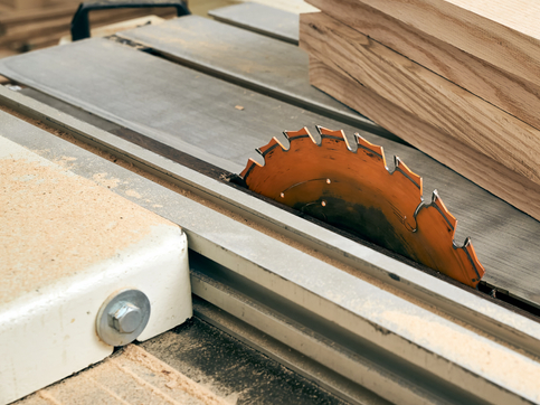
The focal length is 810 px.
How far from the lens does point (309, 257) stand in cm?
87

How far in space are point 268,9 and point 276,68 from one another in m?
0.44

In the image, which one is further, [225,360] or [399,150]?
[399,150]

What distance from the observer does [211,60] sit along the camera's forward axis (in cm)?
167

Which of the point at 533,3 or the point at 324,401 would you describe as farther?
the point at 533,3

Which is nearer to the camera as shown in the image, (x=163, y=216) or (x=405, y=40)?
(x=163, y=216)

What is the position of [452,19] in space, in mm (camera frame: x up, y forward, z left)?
(248, 1071, -246)

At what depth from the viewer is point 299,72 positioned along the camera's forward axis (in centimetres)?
160

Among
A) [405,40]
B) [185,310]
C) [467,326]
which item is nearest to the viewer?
[467,326]

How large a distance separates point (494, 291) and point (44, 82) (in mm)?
999

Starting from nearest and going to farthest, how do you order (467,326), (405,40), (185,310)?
(467,326) < (185,310) < (405,40)

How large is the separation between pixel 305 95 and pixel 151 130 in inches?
11.4

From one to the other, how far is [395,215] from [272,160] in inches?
8.0

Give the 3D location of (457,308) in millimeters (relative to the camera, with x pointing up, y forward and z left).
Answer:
(-104, 782, -184)

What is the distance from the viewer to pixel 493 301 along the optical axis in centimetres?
84

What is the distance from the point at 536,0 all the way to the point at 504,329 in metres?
0.52

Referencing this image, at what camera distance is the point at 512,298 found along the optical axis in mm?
933

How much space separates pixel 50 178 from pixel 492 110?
1.87ft

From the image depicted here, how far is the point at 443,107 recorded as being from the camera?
1.18 metres

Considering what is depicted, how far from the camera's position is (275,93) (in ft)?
4.95

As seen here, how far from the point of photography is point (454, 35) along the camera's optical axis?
1078mm

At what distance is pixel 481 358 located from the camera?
70 cm

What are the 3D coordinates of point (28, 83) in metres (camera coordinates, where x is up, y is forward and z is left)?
(0.22, 1.58, 0.44)
